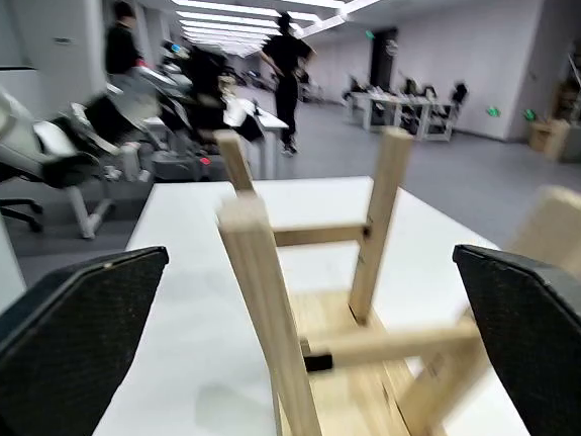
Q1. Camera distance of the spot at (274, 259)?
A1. About 119 mm

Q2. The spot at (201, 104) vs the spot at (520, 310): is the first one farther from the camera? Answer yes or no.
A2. Yes

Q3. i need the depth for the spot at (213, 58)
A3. About 404 mm

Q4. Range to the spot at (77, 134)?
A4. About 441 mm

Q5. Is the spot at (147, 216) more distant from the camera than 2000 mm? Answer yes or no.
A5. No

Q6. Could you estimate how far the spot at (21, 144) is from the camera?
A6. About 392 mm

